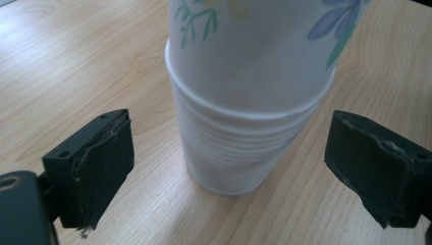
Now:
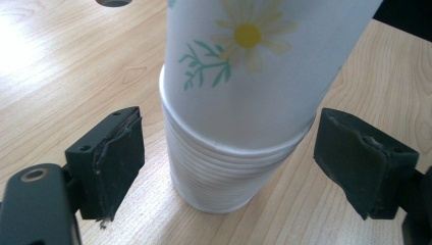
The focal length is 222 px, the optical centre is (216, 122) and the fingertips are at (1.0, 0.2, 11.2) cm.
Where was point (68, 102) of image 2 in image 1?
[88, 92]
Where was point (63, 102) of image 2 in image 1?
[84, 92]
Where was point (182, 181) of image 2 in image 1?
[195, 164]
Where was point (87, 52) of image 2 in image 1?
[103, 44]
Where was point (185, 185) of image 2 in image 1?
[198, 168]
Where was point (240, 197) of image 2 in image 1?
[251, 180]
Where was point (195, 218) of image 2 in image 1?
[207, 200]
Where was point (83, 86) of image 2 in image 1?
[101, 76]
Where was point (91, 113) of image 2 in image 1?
[109, 102]
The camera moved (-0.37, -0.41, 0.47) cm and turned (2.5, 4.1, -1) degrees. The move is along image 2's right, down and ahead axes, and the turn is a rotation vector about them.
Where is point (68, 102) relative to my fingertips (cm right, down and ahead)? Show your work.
In image 1: (88, 92)
Lens distortion: small
Corrected for the turn = (88, 92) rotated by (-2.5, -4.1, 1) degrees = (67, 98)
Parallax in y = 98 - 102 = -4 px, too small to triangulate
Depth by eye ≈ 20.1 cm
Right of the camera = (x - centre x) × depth / focal length = (68 - 216) × 20.1 / 222 = -13.4 cm
Down from the camera = (y - centre y) × depth / focal length = (102 - 122) × 20.1 / 222 = -1.8 cm
From the fingertips = (right, down, depth) - fingertips = (-13.4, -1.8, 20.1) - (1.0, 0.2, 11.2) = (-14.4, -2.0, 8.9) cm
Between the fingers? no
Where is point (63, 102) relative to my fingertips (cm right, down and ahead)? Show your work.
In image 1: (84, 92)
Lens distortion: small
Corrected for the turn = (84, 92) rotated by (-2.5, -4.1, 1) degrees = (63, 98)
Parallax in y = 98 - 102 = -4 px, too small to triangulate
Depth by eye ≈ 20.1 cm
Right of the camera = (x - centre x) × depth / focal length = (63 - 216) × 20.1 / 222 = -13.9 cm
Down from the camera = (y - centre y) × depth / focal length = (102 - 122) × 20.1 / 222 = -1.8 cm
From the fingertips = (right, down, depth) - fingertips = (-13.9, -1.8, 20.1) - (1.0, 0.2, 11.2) = (-14.9, -2.0, 8.9) cm
Between the fingers? no
